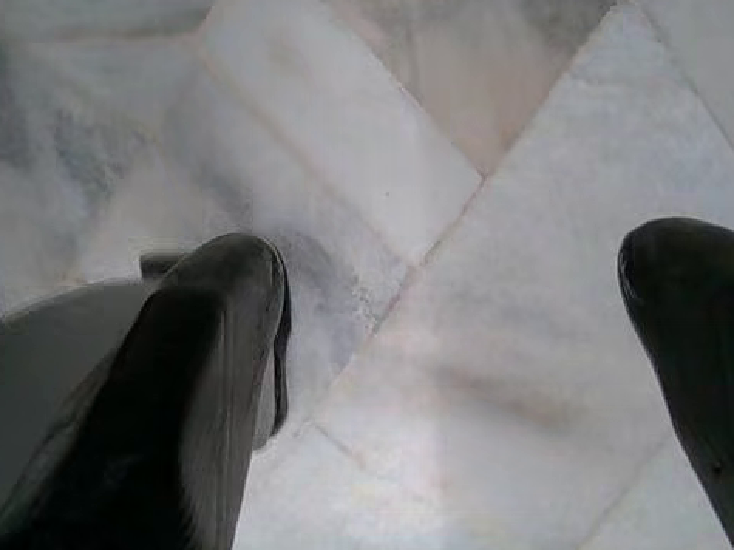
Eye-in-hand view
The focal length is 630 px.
Report the depth value at the spot at x=591, y=104.
[A] 16 inches [B] 24 inches [C] 37 inches [D] 56 inches
Answer:
[B]
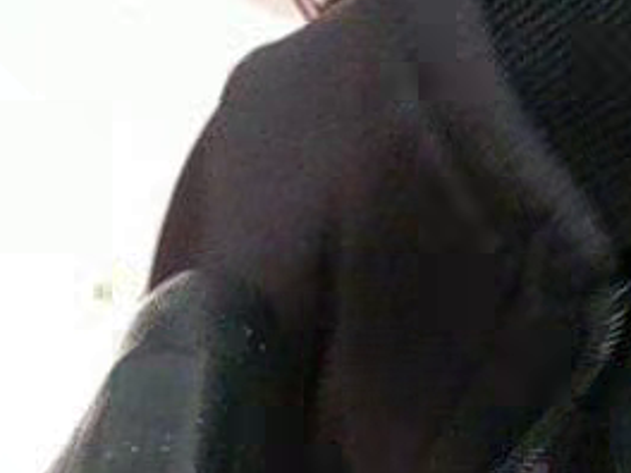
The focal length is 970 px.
Report the depth value at the spot at x=529, y=237. Report lengths in inches. Roughly is fine.
Answer:
3 inches.
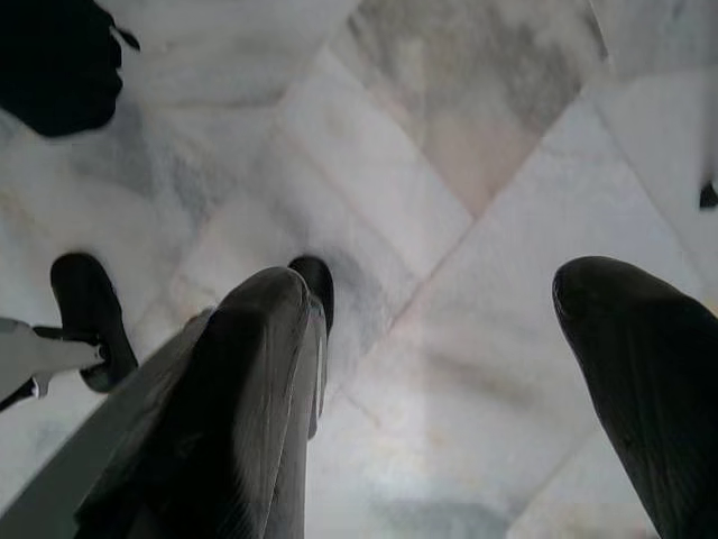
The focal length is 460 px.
Report the depth value at the spot at x=392, y=472.
[A] 42 inches [B] 9 inches [C] 15 inches [D] 25 inches
Answer:
[D]
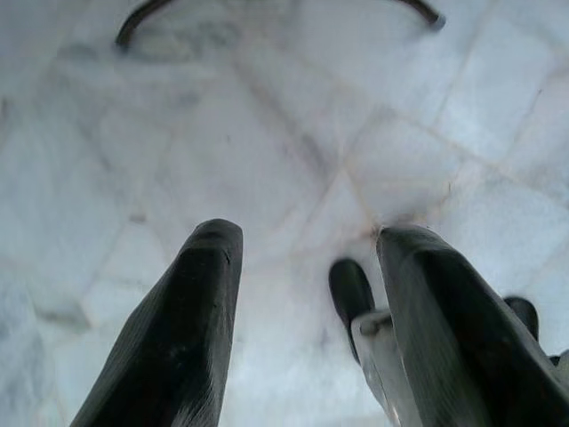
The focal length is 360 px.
Report the depth value at the spot at x=446, y=226.
[A] 26 inches [B] 47 inches
Answer:
[A]
